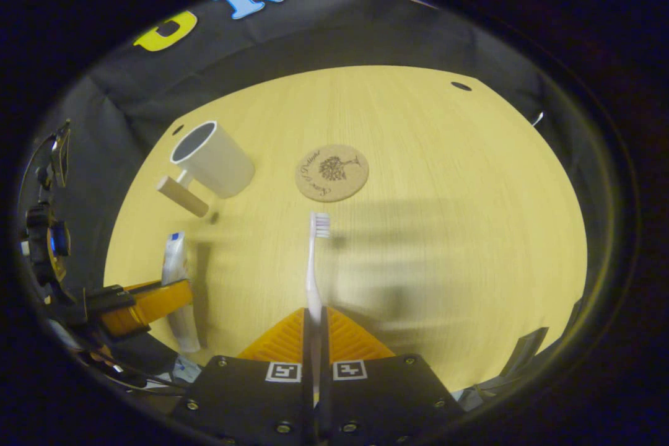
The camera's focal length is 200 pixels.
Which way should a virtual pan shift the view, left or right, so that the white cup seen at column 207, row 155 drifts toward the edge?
right
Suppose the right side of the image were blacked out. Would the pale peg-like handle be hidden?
no
